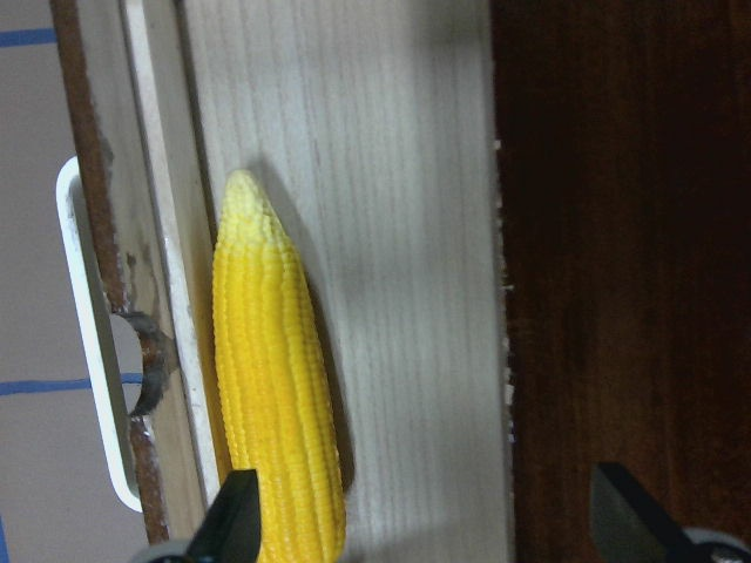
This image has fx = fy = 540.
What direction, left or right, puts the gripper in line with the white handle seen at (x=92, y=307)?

left

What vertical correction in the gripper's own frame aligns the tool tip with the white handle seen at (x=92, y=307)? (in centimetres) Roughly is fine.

4 up

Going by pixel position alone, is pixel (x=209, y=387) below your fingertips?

no

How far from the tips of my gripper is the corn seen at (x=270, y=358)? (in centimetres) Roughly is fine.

11

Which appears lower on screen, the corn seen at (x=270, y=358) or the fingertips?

the fingertips

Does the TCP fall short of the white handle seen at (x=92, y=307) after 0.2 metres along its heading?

no

